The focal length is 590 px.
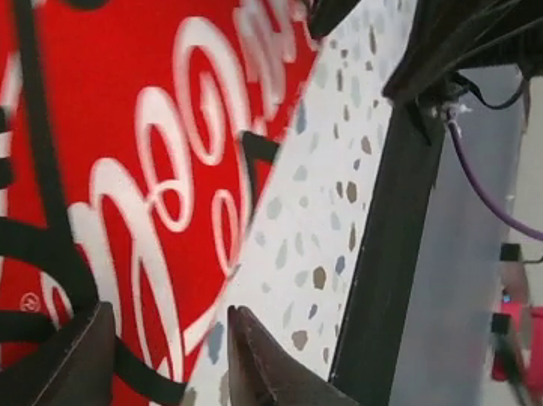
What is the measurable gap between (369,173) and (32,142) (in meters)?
0.32

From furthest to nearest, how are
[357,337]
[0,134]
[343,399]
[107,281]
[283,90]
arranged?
[357,337]
[283,90]
[107,281]
[0,134]
[343,399]

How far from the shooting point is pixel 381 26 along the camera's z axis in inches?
17.43

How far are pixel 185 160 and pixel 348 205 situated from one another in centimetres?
23.4

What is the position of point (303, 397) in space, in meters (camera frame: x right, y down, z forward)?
(0.005, 0.029, 0.087)

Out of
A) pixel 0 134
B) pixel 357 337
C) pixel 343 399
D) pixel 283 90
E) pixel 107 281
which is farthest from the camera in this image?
pixel 357 337

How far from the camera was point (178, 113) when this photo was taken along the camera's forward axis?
0.17m

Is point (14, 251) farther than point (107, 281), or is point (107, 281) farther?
point (107, 281)

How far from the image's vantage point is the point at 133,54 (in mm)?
160

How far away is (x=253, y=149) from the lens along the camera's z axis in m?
0.21

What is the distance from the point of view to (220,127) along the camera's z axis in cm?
19.1

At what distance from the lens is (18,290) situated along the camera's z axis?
12.6 centimetres

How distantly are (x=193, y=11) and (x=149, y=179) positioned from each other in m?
0.06

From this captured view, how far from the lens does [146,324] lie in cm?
15.9

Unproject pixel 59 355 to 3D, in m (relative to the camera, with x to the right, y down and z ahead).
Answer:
(-0.038, 0.027, 0.101)

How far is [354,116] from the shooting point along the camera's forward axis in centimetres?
40.0

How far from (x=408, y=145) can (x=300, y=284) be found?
208 mm

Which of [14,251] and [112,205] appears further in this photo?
[112,205]

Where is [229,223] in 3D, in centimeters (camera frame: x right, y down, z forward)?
(-1.4, 0.7, 19.2)

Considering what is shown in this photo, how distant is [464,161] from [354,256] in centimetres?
22.5

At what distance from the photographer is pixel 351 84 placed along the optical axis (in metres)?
0.39

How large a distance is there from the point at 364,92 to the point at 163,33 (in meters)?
0.26
